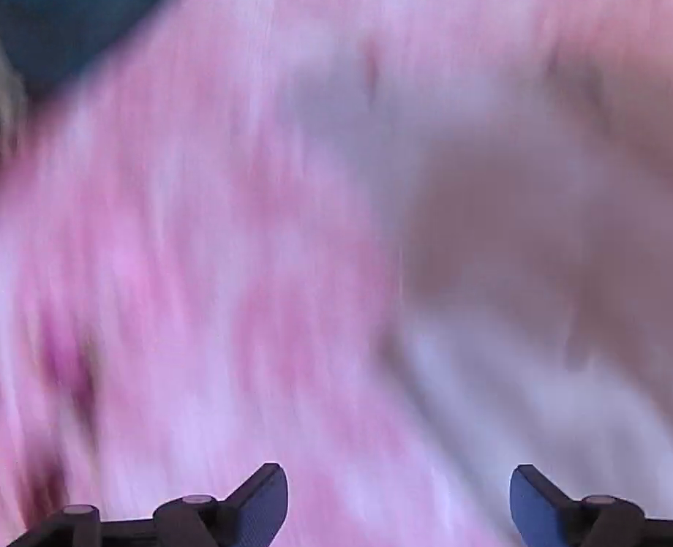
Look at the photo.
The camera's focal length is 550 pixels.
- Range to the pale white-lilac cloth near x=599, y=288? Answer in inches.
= 10.1
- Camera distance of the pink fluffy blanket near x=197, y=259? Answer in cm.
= 26.6
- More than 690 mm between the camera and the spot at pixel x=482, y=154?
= No.
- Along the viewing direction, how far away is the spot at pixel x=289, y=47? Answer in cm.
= 33.4
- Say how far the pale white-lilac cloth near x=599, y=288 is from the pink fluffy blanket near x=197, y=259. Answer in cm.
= 20.5
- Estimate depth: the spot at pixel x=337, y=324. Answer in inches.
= 9.8
